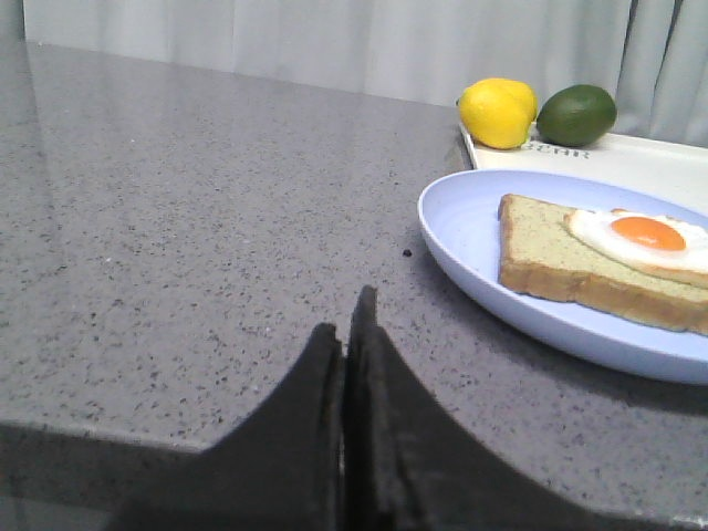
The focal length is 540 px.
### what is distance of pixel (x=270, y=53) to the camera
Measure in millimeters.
Roughly 741 mm from the viewpoint.

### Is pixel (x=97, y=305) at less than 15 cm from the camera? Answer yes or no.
No

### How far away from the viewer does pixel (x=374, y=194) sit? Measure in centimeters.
Looks like 42.0 cm.

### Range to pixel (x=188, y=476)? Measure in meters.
About 0.062 m from the camera.

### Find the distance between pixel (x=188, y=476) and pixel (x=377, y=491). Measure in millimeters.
~23 mm

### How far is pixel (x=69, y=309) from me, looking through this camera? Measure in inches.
Close to 9.5 in.

